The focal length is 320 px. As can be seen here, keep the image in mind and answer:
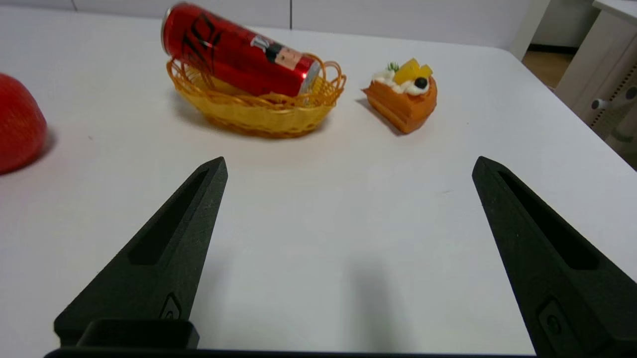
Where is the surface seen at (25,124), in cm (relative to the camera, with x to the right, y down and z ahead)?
(-23.7, -4.6, 25.6)

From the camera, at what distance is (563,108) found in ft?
1.382

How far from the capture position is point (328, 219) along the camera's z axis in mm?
253

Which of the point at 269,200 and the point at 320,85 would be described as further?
the point at 320,85

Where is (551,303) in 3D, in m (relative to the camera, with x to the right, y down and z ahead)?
(0.054, 0.029, 0.075)

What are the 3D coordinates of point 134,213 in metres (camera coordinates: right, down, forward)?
(-0.144, 0.025, 0.246)

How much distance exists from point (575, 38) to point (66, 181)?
362.2 cm

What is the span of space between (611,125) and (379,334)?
1.221 meters

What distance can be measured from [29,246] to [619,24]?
5.734 ft

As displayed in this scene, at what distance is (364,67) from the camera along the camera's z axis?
0.482m

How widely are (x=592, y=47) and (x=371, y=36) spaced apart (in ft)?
4.170

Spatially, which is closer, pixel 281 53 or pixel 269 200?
pixel 269 200

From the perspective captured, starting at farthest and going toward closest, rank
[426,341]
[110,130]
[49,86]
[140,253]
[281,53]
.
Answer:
[49,86]
[110,130]
[281,53]
[426,341]
[140,253]

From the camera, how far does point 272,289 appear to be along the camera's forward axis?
20.5 centimetres

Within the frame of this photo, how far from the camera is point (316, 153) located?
316 millimetres

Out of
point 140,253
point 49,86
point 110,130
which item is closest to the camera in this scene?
point 140,253

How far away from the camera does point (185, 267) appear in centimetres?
8.3

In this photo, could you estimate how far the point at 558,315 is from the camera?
0.237 feet

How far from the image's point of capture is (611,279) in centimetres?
7.0

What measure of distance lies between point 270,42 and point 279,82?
4.0cm

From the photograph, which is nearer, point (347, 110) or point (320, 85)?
point (320, 85)

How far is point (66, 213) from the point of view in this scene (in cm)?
24.2

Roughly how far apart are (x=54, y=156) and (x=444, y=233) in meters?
0.344
